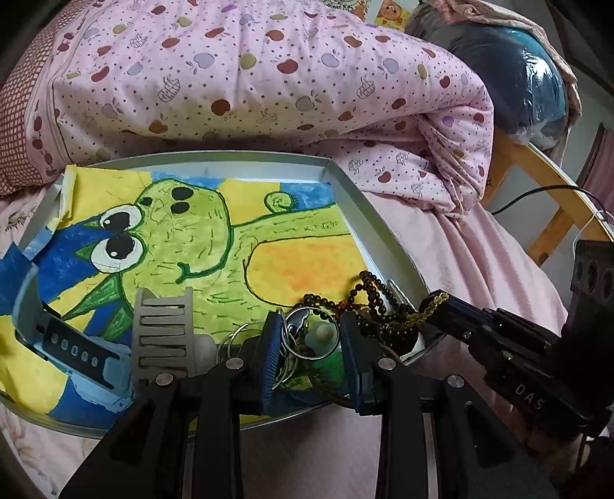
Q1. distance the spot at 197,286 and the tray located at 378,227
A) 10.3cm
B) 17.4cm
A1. B) 17.4cm

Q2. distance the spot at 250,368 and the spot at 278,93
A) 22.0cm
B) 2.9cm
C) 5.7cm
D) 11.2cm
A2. A) 22.0cm

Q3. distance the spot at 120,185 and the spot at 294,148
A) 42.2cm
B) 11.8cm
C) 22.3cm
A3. C) 22.3cm

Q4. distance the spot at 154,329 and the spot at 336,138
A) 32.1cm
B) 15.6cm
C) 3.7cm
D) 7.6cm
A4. A) 32.1cm

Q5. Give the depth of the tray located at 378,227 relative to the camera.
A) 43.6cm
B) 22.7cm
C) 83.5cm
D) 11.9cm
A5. B) 22.7cm

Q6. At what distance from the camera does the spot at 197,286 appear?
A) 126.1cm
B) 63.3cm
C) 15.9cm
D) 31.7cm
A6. C) 15.9cm

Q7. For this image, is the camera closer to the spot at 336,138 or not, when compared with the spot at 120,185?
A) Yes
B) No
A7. B) No

